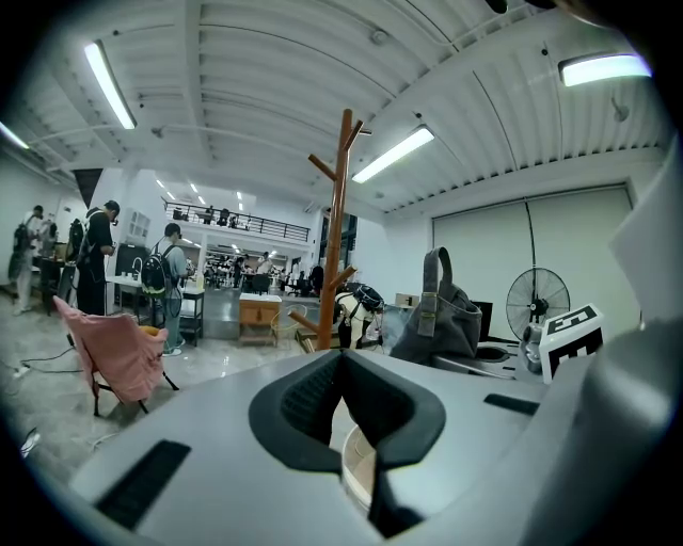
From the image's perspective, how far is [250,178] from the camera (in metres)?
2.77

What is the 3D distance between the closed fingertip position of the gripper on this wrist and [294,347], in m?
3.29

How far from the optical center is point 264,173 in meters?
2.87

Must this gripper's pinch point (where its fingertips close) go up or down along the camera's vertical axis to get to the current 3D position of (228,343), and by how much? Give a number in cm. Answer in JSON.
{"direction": "down", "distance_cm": 126.8}

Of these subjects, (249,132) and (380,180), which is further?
(380,180)

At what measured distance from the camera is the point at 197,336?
2.23m

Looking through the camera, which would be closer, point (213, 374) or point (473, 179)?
point (213, 374)

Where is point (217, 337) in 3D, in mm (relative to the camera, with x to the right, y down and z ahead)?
(-2402, 1264, 2510)

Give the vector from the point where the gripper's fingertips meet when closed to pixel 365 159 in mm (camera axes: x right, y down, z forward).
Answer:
(388, -1989, 2312)

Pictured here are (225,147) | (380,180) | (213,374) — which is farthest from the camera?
(380,180)

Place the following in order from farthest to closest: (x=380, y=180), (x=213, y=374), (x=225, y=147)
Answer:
(x=380, y=180), (x=225, y=147), (x=213, y=374)

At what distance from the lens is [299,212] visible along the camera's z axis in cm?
684.7

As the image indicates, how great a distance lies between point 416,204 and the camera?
141.80 inches

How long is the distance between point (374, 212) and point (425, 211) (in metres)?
1.41

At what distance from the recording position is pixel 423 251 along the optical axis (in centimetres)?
348.3

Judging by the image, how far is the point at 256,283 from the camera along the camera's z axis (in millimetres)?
4286

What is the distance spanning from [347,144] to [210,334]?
362.3cm

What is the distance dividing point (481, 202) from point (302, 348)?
14.813 ft

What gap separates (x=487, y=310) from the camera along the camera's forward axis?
5.078 feet

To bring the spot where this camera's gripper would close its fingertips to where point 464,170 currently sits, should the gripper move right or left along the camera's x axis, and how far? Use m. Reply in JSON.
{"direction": "right", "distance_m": 2.170}

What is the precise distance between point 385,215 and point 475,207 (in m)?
2.38

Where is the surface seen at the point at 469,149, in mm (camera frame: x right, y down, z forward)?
(1929, -1867, 1716)

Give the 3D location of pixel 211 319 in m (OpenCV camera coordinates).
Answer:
(-2.491, 0.909, 2.518)

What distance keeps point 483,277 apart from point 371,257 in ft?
10.01

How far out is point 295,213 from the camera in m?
6.80

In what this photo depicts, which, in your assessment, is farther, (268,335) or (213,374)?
(268,335)

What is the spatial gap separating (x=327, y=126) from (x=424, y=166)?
1766 mm
